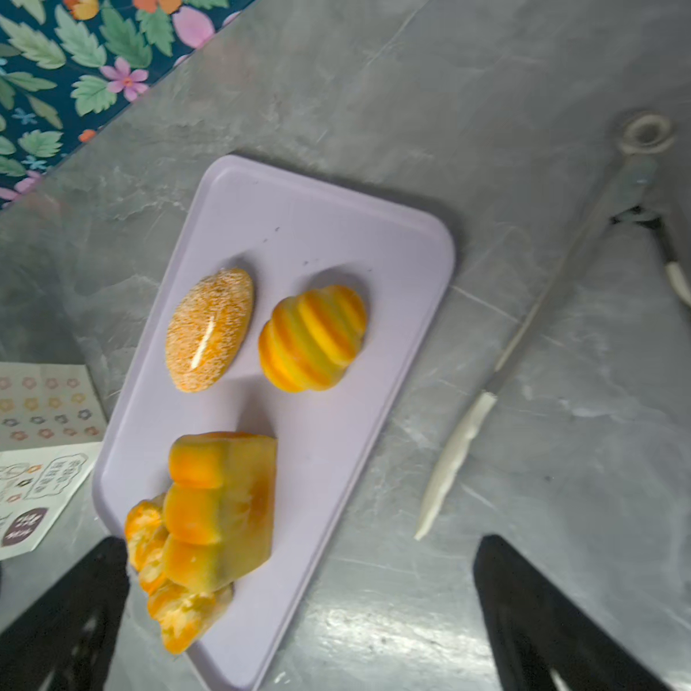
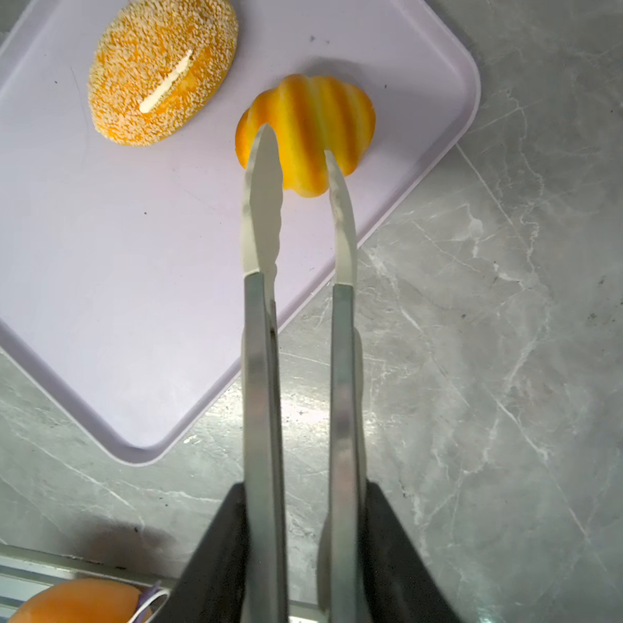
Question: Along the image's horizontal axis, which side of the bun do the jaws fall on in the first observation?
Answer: right

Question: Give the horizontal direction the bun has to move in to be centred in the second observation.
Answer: right

